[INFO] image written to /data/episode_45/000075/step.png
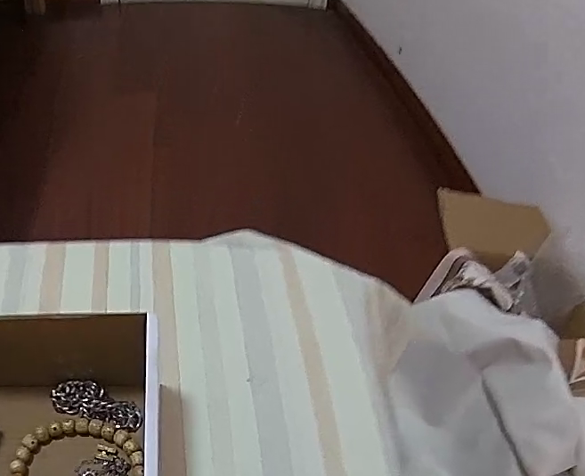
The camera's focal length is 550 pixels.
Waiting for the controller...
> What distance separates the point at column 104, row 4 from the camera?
7.0 feet.
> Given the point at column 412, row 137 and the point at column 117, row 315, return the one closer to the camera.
The point at column 117, row 315.
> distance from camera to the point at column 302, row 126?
4.9 feet.
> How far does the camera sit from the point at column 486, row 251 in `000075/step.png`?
2.9 feet.
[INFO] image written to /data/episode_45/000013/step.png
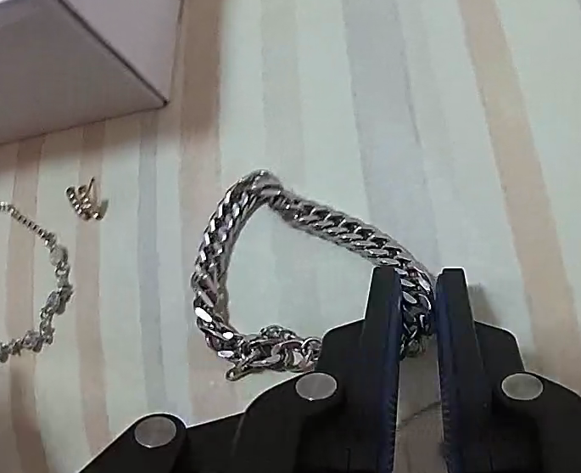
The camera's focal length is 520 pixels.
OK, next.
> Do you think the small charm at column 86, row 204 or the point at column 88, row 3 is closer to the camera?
The point at column 88, row 3.
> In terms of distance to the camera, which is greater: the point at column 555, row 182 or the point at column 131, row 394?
The point at column 131, row 394.
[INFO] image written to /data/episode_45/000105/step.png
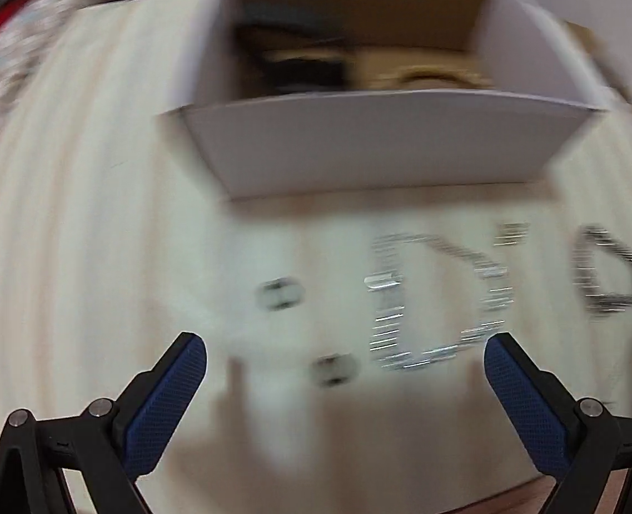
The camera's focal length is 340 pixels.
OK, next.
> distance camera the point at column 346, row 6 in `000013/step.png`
0.5 feet.
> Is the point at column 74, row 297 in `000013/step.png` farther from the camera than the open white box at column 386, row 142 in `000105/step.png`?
Yes.
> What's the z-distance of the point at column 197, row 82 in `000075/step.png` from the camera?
5.3 feet.
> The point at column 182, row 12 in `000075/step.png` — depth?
6.9 feet.
